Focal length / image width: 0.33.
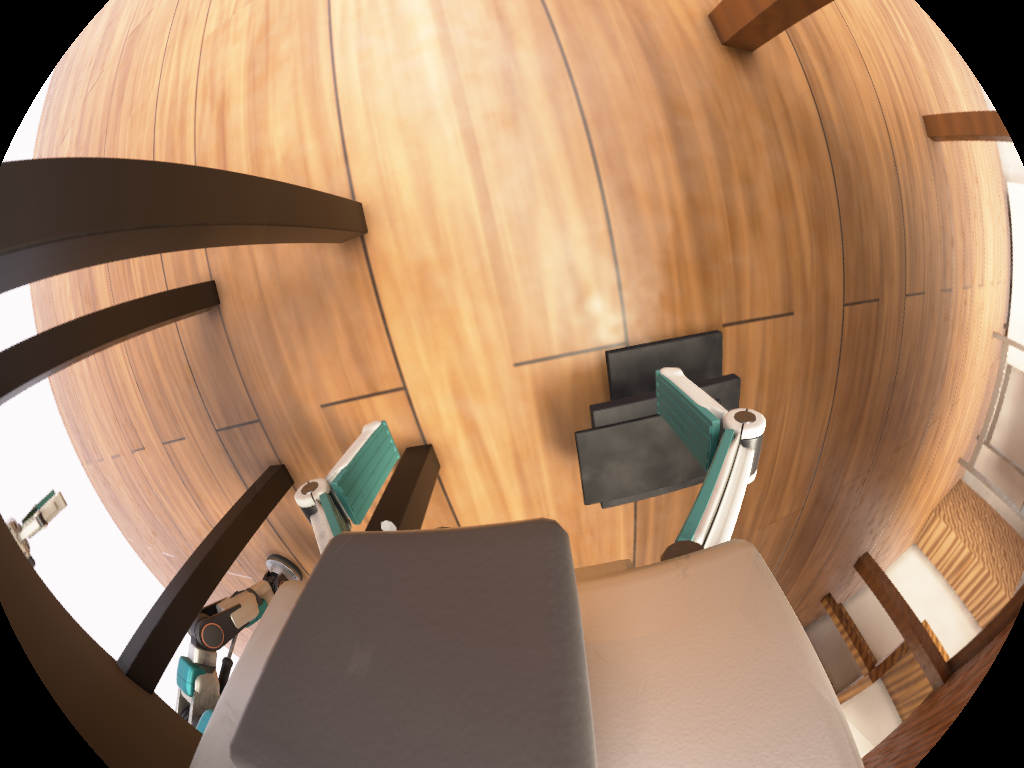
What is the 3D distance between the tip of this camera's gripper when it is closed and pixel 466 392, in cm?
24.7

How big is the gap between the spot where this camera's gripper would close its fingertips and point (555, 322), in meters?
0.23

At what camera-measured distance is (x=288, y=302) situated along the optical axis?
14.45 inches

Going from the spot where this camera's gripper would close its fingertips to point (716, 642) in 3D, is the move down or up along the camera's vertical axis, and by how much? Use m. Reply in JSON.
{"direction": "down", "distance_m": 0.017}

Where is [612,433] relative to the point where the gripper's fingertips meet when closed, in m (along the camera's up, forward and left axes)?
(-0.031, 0.141, -0.093)

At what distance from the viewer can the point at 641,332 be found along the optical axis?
14.99 inches

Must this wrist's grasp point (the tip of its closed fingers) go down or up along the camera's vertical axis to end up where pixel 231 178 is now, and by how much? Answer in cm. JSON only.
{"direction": "up", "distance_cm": 14.5}

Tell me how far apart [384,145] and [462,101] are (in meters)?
0.10

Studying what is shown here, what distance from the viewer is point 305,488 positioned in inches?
4.63

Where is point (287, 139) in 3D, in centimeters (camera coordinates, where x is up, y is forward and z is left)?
(31.9, 28.4, 29.3)

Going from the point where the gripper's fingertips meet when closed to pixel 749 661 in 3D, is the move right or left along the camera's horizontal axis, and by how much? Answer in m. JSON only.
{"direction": "right", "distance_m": 0.026}

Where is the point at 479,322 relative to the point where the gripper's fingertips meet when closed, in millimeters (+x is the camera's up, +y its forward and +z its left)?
(87, 207, 41)

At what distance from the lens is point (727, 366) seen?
39.4 cm

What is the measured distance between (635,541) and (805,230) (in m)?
0.57

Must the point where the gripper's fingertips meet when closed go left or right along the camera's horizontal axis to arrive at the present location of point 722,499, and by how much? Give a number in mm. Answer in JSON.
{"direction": "right", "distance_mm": 55}

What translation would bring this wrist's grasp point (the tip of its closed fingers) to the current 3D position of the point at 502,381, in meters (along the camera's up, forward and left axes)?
(0.020, 0.233, 0.016)

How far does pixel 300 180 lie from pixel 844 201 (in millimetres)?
801

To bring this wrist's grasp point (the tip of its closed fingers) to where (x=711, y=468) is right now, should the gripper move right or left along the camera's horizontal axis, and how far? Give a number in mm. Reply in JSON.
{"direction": "right", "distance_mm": 55}

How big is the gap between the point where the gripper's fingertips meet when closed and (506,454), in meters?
0.28

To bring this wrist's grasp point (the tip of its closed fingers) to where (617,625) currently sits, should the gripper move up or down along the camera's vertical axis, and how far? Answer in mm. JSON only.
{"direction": "down", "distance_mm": 17}
